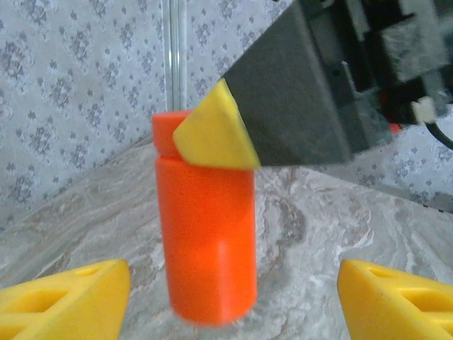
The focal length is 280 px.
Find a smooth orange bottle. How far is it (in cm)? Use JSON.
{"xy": [207, 203], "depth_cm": 12.8}
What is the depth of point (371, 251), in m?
0.458
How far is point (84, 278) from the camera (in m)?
0.075
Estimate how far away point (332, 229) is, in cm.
49.2
